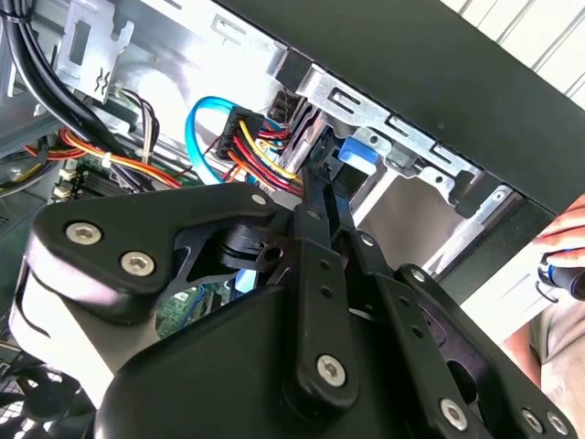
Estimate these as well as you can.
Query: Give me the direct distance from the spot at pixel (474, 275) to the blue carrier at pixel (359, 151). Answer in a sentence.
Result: Measured in 3D, the distance from the spot at pixel (474, 275) to the blue carrier at pixel (359, 151) is 8.1 centimeters.
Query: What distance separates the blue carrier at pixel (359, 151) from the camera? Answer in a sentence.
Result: The blue carrier at pixel (359, 151) sits 15.2 centimeters from the camera.
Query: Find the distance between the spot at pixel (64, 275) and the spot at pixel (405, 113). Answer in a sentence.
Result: The real-world distance between the spot at pixel (64, 275) and the spot at pixel (405, 113) is approximately 11.6 centimeters.
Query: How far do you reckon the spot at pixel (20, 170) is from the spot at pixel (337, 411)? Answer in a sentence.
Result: The distance of the spot at pixel (20, 170) from the spot at pixel (337, 411) is about 35.7 centimeters.
